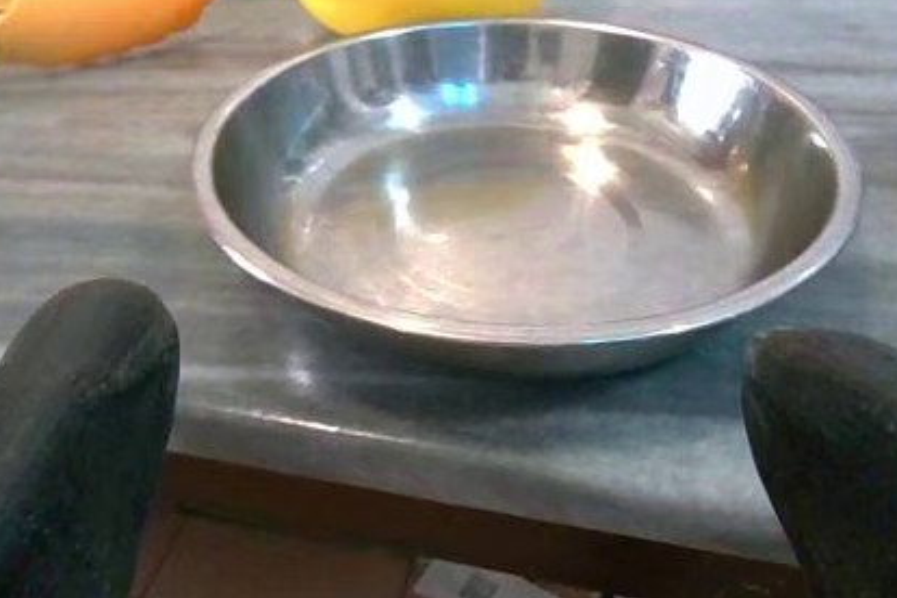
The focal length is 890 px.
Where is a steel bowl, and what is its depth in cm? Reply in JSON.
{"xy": [525, 189], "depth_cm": 25.3}
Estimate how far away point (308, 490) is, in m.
0.201
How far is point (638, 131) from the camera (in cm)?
25.7
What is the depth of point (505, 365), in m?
0.182
